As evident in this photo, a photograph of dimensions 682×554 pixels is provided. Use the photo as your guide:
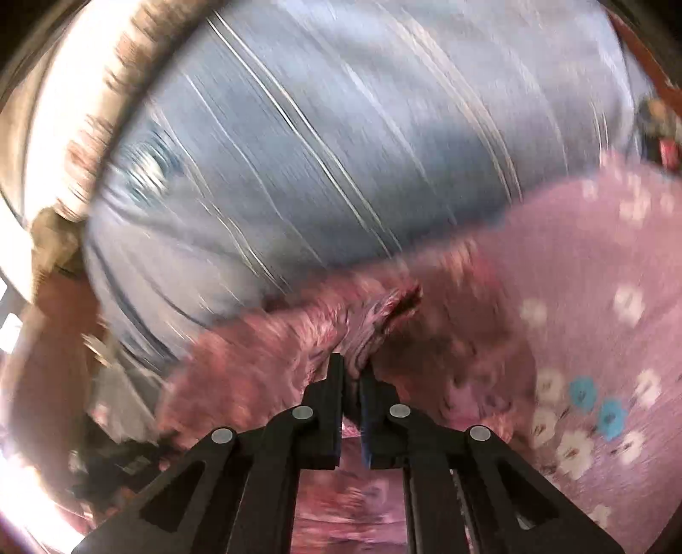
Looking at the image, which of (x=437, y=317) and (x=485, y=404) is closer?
(x=485, y=404)

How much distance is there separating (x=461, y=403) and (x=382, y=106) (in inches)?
9.78

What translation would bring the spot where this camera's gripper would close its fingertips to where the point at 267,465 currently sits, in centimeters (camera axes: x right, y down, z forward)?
(-2.1, 0.8, -7.5)

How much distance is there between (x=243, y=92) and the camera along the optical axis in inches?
8.13

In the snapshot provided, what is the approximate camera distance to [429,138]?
0.21 m

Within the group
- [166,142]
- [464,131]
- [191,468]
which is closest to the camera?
[191,468]

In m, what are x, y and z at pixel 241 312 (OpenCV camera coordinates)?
(-0.157, 0.032, 0.373)

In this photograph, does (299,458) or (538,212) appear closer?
(299,458)

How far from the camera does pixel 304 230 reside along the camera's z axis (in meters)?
0.29

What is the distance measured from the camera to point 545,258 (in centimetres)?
15.6

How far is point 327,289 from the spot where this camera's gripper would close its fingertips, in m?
0.14

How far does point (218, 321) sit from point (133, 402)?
1.085 feet

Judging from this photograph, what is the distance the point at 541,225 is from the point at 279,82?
0.28 m

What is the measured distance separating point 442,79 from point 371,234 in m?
0.18

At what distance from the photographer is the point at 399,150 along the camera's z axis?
221 millimetres

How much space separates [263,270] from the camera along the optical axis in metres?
0.33

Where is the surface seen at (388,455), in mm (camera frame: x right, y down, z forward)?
(13, 48, 66)

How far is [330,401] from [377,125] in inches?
9.21

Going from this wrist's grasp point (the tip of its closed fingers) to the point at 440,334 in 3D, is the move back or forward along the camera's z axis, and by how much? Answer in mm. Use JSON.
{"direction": "forward", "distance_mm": 31}

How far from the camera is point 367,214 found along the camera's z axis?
26.4 cm

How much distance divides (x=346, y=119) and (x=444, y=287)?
0.18 metres

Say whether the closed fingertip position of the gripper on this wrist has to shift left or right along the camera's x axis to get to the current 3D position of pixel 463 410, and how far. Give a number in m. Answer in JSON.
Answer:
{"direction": "right", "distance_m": 0.066}

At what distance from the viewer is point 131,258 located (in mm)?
369

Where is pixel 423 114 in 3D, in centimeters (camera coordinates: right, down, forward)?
(7.3, -16.5, 19.7)

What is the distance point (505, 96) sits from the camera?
0.16m

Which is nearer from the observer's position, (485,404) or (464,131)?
(485,404)

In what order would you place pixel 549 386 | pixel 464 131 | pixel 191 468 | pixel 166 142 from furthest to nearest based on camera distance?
pixel 166 142 > pixel 464 131 > pixel 549 386 > pixel 191 468
